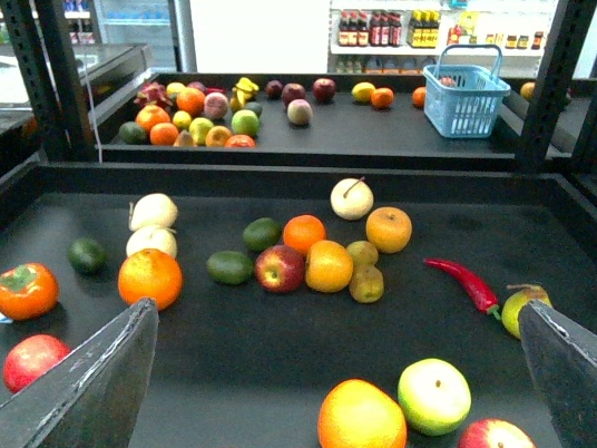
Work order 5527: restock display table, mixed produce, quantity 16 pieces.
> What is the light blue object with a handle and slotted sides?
It is a plastic basket.
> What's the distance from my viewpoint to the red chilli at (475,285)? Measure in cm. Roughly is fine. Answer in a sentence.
That's 72 centimetres.
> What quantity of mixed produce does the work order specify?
The work order specifies 16 pieces of mixed produce.
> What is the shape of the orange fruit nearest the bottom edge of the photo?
Round, like a ball.
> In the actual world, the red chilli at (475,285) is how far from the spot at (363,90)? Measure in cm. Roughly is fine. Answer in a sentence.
I get 103 centimetres.
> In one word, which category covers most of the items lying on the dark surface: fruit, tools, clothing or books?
Fruit
